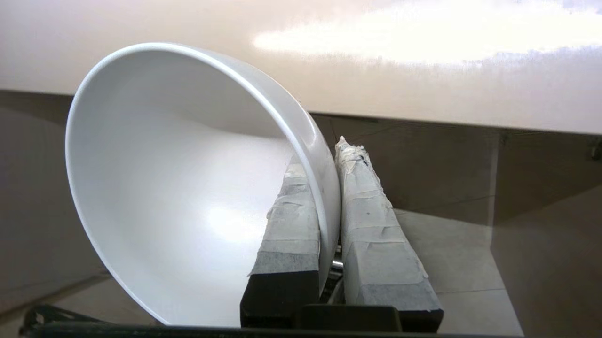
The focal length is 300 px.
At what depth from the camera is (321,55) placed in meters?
0.31

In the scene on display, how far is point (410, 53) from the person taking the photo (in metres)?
0.27

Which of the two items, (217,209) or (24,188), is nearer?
(217,209)

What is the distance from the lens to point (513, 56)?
0.24 meters

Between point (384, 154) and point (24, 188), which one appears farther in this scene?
point (384, 154)

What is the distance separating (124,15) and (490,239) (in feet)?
4.07

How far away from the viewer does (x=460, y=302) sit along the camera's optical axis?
1158 mm

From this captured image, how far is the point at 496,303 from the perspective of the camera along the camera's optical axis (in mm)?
1103

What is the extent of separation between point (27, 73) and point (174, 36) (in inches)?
14.09

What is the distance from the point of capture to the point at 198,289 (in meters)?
0.15

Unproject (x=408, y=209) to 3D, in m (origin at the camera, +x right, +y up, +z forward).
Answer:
(0.420, -0.155, 1.204)

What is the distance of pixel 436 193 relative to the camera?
3.773 ft

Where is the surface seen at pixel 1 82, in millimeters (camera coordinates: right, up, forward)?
(-574, 166, 570)

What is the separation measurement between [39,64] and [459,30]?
2.106 feet

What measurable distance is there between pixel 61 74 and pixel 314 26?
0.45 metres

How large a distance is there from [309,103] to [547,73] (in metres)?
0.20

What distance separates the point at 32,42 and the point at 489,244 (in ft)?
4.51

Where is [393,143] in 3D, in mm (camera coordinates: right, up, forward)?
(359, 107, 1200)

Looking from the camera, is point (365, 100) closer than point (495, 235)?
Yes

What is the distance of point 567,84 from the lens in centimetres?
23.1

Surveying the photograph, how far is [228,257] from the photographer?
0.538 ft

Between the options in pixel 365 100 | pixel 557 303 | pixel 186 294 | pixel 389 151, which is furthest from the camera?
pixel 389 151

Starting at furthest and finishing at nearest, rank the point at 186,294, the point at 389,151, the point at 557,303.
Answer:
the point at 389,151 > the point at 557,303 > the point at 186,294
